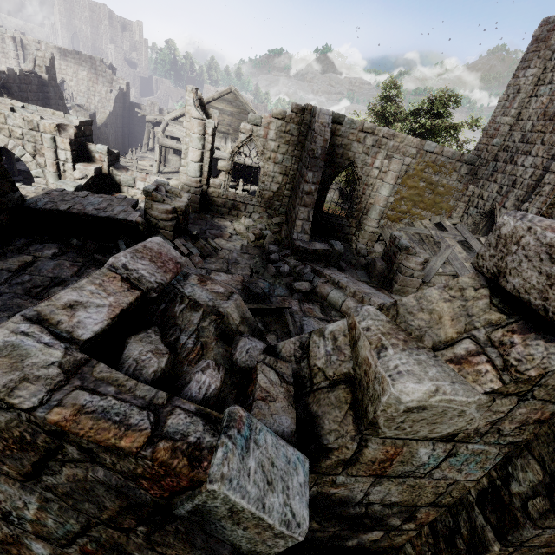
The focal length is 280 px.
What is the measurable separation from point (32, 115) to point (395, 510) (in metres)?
16.9

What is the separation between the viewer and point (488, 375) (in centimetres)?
159

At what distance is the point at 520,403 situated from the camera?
164cm

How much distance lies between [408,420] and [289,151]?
14308 mm

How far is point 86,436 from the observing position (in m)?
0.89

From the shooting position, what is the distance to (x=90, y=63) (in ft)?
97.0

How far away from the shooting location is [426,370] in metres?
1.61

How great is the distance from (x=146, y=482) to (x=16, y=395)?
0.50 meters

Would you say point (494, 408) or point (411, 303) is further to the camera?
point (411, 303)

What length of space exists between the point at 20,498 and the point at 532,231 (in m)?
2.77

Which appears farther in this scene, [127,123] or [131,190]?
[127,123]

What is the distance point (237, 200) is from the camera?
15008 mm

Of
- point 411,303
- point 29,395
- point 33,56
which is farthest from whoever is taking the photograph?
point 33,56

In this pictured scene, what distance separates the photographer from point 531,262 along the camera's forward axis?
160cm

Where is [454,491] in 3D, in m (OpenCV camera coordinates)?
(1.42, 1.71, 2.22)

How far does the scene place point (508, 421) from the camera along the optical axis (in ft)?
5.70

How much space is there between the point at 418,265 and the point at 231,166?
10.1 meters

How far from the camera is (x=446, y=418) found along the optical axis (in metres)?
1.61

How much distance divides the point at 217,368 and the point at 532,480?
2.19 m

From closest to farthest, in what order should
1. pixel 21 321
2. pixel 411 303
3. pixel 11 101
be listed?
1. pixel 21 321
2. pixel 411 303
3. pixel 11 101

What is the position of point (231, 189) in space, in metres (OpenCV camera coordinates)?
(-3.37, -6.52, 20.55)

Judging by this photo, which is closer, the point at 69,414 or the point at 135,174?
the point at 69,414

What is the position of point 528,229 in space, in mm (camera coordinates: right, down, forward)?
(1489, -285, 1646)
